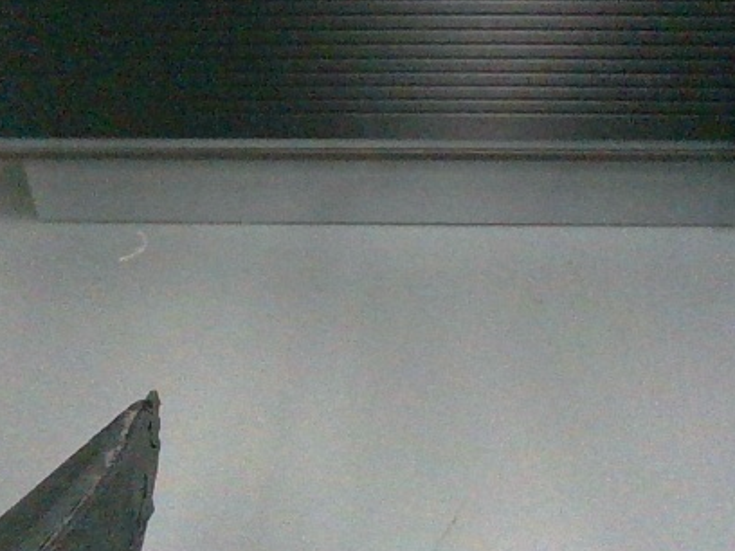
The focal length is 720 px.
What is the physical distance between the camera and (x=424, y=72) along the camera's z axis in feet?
3.757

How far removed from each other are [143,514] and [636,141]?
3.935 feet

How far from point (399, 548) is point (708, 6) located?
2.868 feet

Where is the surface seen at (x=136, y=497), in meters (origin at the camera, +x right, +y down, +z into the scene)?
(-0.029, 0.028, 0.091)

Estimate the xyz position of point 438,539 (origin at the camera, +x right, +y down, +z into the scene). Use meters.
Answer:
(0.074, 0.274, 0.755)

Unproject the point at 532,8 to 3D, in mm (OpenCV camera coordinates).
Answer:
(248, -403, 1067)

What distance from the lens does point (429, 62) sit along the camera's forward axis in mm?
1135

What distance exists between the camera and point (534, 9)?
106.9 cm

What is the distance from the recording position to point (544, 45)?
1.097 meters

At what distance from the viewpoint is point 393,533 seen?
76.0 cm

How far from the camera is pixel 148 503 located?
9.9 centimetres

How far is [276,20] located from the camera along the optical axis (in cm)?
111.2

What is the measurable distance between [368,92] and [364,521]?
2.251 ft

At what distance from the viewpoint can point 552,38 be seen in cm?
109.1

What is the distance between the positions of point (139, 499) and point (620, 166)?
1.251m

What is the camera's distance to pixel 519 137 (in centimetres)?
118.5

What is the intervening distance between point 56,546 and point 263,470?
2.560ft

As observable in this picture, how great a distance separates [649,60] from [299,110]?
0.558m
